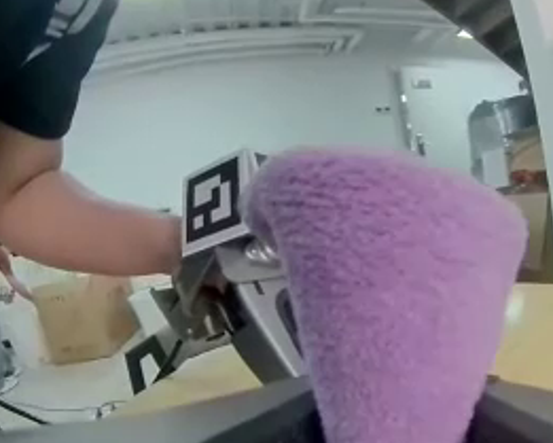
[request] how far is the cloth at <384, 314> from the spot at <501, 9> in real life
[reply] Approx. 276.4 cm
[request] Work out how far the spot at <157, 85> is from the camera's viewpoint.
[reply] Approx. 332.6 cm
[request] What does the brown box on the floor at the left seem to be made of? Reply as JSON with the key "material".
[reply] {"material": "cardboard"}
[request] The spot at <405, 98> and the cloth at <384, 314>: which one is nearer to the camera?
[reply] The cloth at <384, 314>
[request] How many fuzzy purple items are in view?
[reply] There is one fuzzy purple item.
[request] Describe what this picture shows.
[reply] A fuzzy purple cloth-like item is held up close to the camera, with a person's arm reaching to a device bearing black-and-white square markers in a white-walled room behind it.
